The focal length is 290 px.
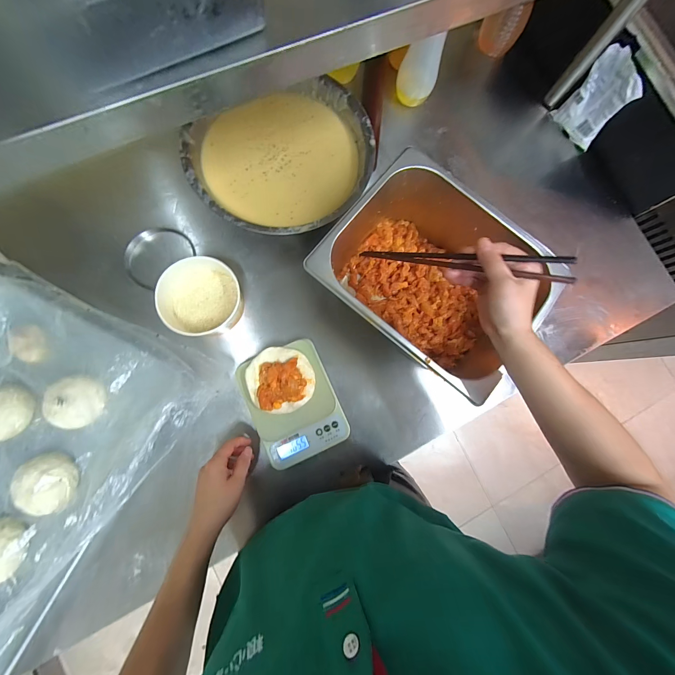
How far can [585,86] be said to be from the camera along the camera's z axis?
60.0 centimetres

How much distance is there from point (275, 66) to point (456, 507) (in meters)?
1.569

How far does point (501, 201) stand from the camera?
66.9cm

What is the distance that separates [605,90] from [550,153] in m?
0.131

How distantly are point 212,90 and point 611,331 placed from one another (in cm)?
89.5

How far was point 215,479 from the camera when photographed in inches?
15.62

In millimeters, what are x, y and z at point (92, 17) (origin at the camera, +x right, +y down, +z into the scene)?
(-183, -239, 217)

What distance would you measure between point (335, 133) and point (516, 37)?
499 millimetres

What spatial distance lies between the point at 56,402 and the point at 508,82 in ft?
3.755

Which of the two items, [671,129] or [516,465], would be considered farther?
[516,465]

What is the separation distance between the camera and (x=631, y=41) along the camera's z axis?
0.525 metres

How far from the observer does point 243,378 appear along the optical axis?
0.483 meters

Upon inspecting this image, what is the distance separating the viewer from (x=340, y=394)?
1.770ft

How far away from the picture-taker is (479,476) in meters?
1.375

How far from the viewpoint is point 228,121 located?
0.527 m

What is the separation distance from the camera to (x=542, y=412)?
0.342m

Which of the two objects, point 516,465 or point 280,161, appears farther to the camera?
point 516,465

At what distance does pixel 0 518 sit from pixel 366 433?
1.914ft

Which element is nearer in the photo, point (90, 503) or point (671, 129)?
point (90, 503)

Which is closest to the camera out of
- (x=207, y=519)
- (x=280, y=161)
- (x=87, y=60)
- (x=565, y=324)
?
(x=87, y=60)

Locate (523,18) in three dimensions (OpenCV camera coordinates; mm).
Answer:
(395, -677, 618)

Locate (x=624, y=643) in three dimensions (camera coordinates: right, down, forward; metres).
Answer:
(0.156, 0.167, 0.159)

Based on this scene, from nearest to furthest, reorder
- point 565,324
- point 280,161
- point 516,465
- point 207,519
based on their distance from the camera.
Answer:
1. point 207,519
2. point 280,161
3. point 565,324
4. point 516,465
